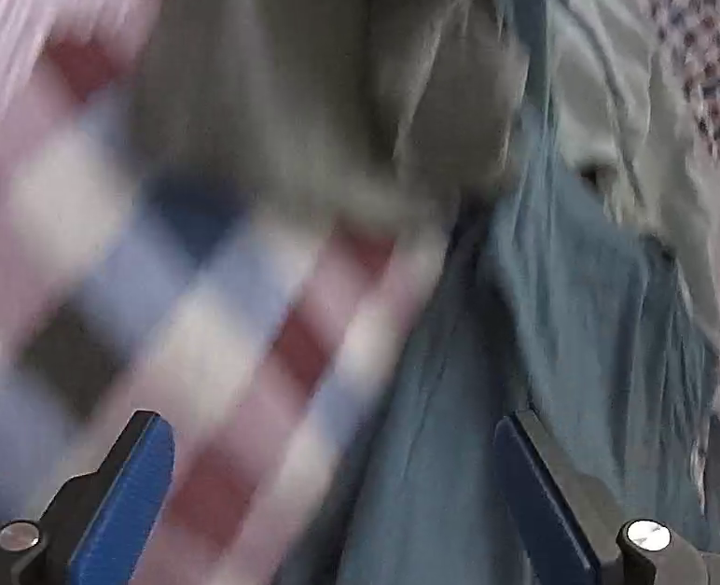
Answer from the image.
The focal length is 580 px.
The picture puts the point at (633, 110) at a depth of 0.594 m.
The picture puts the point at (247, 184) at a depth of 0.147 m.
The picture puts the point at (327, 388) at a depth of 0.167 m.
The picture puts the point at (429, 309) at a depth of 0.208 m.
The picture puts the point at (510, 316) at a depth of 0.231 m.
